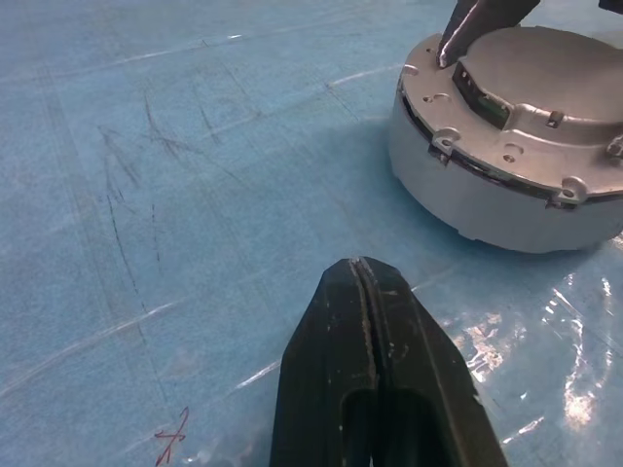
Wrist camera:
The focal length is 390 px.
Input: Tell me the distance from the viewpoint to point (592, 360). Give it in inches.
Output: The depth is 4.6 in.
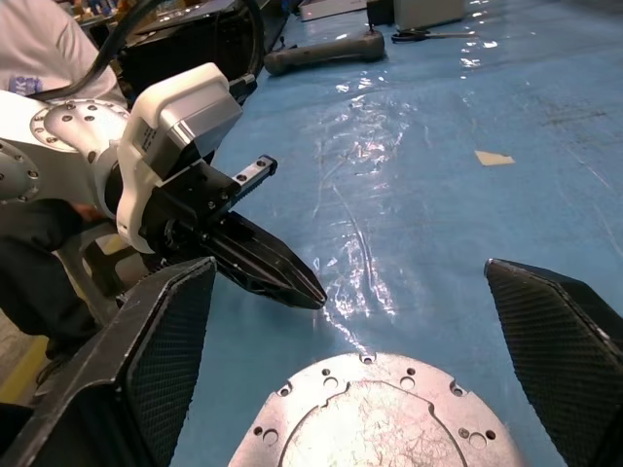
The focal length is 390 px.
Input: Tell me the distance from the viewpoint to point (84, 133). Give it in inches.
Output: The depth is 8.6 in.
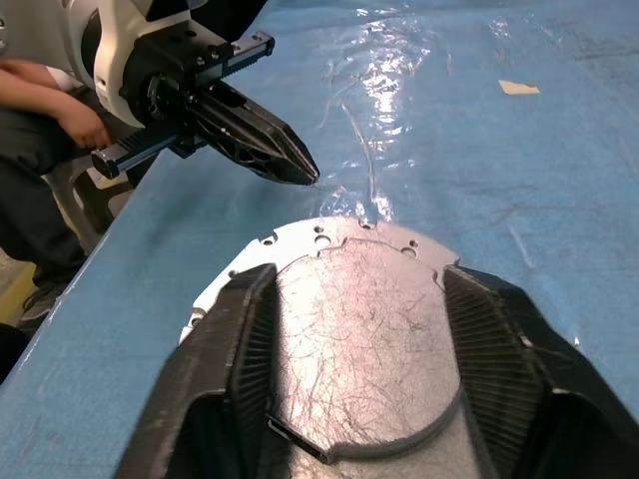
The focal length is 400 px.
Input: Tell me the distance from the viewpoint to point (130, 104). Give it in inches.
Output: The depth is 7.8 in.
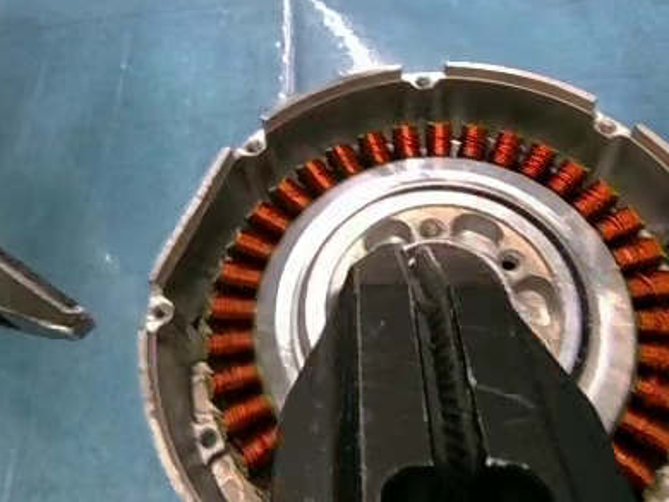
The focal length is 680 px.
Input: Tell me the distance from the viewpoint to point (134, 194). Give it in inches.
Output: The depth is 6.4 in.
